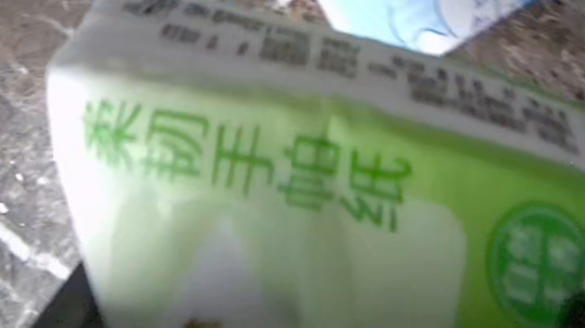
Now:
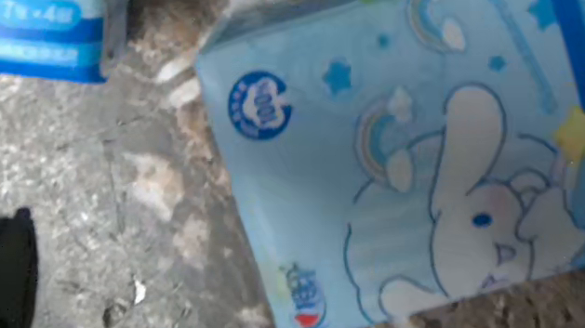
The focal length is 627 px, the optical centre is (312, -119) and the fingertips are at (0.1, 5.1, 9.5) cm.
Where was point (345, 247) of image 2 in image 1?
[391, 19]
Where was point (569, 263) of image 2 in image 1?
out of view
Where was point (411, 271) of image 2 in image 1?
[430, 24]
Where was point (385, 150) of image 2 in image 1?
out of view
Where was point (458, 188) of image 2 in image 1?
out of view
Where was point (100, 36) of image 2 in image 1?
out of view
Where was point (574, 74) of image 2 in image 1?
out of view
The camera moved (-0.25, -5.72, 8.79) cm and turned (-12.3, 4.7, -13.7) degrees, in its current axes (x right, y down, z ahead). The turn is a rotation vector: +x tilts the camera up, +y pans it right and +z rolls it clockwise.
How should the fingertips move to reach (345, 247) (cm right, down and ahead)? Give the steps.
Same point in image 1: (391, 19)
Lens distortion: small
With the camera's turn undone = (391, 19) rotated by (12.3, -4.7, 13.7) degrees = (320, -109)
Disparity in y = -109 - 247 = -356 px
Pixels from centre = -109 - (-119) = 10 px
Depth = (focal length * move down - pixels from centre * move ahead) / disparity = (627 * (-5.72) - 10 * 8.79) / (-356) = (-3586.44 - 87.9) / (-356) = -3674.34 / (-356) = 10.3 cm
Right of the camera ~ 0.6 cm
Down from the camera ~ 5.6 cm
Offset = (right, down, depth) - fingertips = (0.6, 5.6, 10.3) - (0.1, 5.1, 9.5) = (0.5, 0.5, 0.8) cm
Between the fingers? yes
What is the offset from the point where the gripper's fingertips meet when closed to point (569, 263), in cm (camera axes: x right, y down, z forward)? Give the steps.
Same point in image 1: out of view, so can't triangulate
Estimated depth ~ 10.7 cm
Right of the camera ~ 4.4 cm
Down from the camera ~ 6.1 cm
Offset = (right, down, depth) - fingertips = (4.4, 6.1, 10.7) - (0.1, 5.1, 9.5) = (4.3, 1.0, 1.2) cm
Between the fingers? maybe
